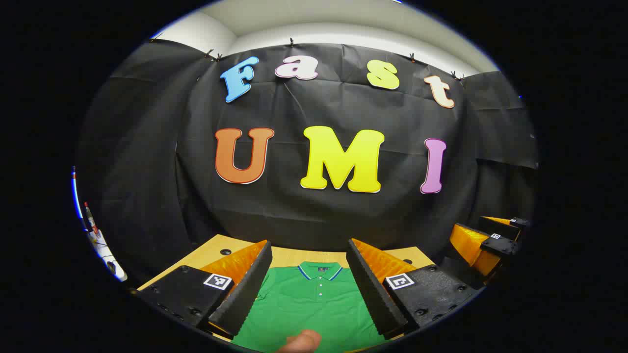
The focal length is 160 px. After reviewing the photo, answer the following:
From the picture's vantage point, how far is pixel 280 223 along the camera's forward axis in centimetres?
67.5

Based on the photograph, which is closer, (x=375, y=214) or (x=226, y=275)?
(x=226, y=275)

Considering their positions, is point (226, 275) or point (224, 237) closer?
point (226, 275)

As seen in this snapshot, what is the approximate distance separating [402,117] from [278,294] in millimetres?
964

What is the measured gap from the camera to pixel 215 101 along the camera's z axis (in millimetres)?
654

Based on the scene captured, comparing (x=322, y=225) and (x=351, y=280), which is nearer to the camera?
(x=351, y=280)

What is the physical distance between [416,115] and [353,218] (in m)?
0.647

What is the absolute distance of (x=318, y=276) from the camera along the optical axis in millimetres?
481

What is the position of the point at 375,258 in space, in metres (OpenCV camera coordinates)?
(0.050, 0.072, 0.104)

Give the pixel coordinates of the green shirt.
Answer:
(309, 309)

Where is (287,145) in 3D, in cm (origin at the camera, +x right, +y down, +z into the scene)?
(-11.0, -17.0, 66.2)

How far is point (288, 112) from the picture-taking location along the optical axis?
65.8cm

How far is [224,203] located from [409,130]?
0.973 meters

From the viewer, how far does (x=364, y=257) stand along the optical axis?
109mm

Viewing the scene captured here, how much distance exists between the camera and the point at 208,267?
7.7 cm

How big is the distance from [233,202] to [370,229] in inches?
25.81

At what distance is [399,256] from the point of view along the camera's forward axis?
57.6 centimetres

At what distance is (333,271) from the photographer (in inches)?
19.84
